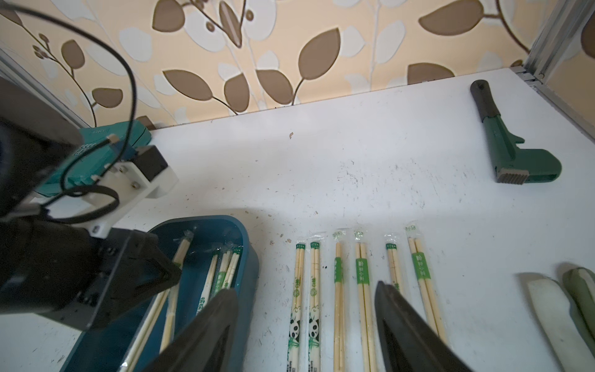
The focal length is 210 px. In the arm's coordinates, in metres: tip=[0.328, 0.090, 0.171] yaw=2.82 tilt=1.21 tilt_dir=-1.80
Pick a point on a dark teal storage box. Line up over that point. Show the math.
Dark teal storage box: pixel (100, 347)
Going straight down, the gripper lands at: (340, 346)
Offset right in the picture ≈ -0.252 m
Offset up in the picture ≈ -0.003 m
Picture right, in the arm's axes = (cos(yaw), sin(yaw)) = (cos(2.82), sin(2.82)) = (-0.949, 0.316)
Picture up, in the arm's axes = (-sin(yaw), cos(yaw)) = (-0.316, -0.949)
Move = offset right · picture right + offset up · picture up = -0.252 · (-0.949, 0.316) + (-0.003) · (-0.316, -0.949) = (0.240, -0.077) m
New position = tip + move = (0.328, 0.090) + (0.240, -0.077) = (0.568, 0.013) m
Length of the move = √(0.240² + (-0.077)²) = 0.252 m
Lined up before moving (within 0.02 m)? 0.252 ≥ 0.02, so no
